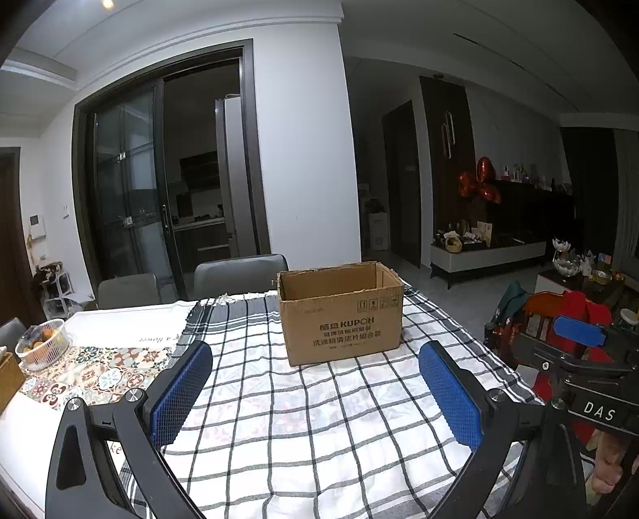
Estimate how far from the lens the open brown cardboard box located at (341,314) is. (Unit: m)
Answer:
0.444 meters
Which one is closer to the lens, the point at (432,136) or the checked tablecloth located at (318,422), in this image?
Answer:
the checked tablecloth located at (318,422)
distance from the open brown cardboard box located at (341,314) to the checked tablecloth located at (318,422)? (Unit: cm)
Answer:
19.5 centimeters
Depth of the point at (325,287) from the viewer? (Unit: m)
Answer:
0.581 meters
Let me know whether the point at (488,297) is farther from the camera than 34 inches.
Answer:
yes
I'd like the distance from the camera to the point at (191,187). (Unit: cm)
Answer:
345.9 centimeters
